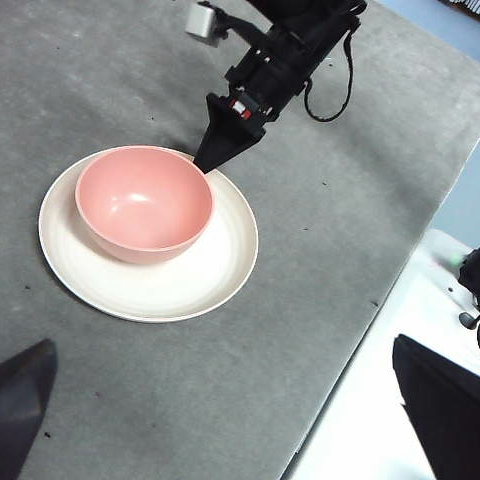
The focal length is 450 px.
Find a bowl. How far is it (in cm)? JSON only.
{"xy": [144, 199], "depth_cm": 45.9}
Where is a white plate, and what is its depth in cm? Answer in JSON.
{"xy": [184, 287], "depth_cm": 41.6}
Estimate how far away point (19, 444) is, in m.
0.105
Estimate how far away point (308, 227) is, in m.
0.506
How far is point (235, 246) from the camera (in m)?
0.452
